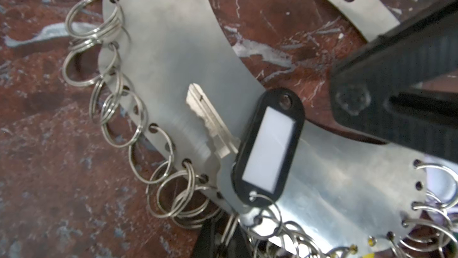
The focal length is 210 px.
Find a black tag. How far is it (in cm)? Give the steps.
Position in the image: (268, 146)
Opposite edges: (241, 138), (293, 155)
Size in the image = sqrt((293 - 241)^2 + (155 - 138)^2) = 55 px
Physical size ≈ 2.3 cm
Depth = focal length * physical size / size in the image = 210 * 2.3 / 55 = 8.8 cm
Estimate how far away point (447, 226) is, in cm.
10.3
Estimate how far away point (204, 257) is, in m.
0.07
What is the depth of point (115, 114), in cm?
9.5
